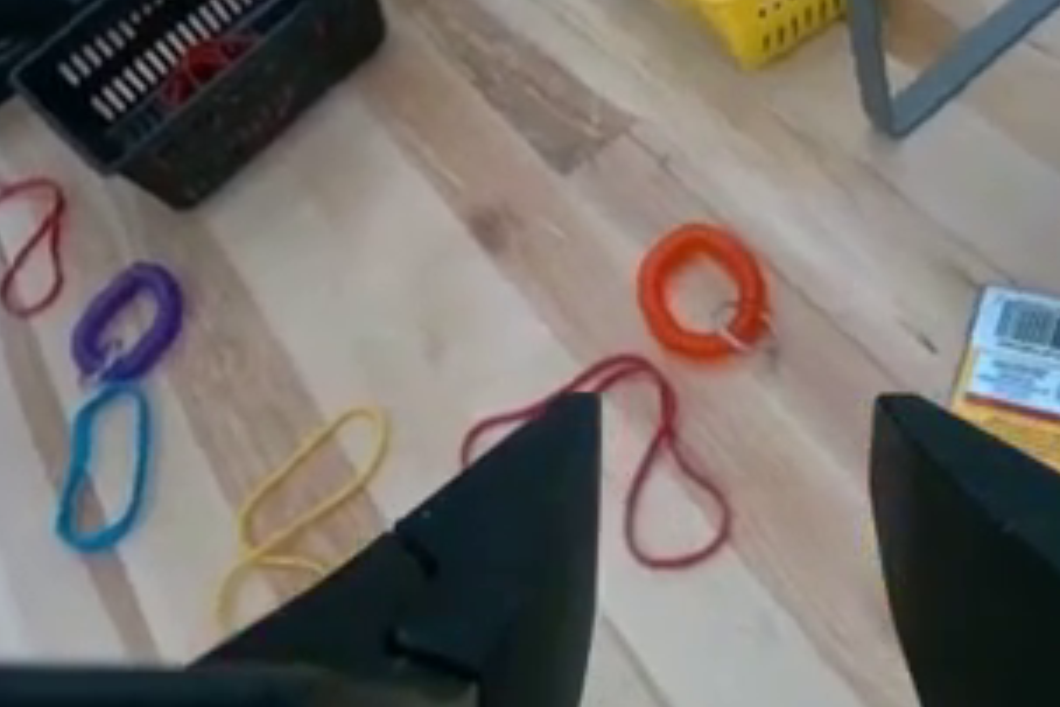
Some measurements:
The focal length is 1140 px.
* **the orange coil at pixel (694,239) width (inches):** 1.8
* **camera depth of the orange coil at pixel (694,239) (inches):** 16.9
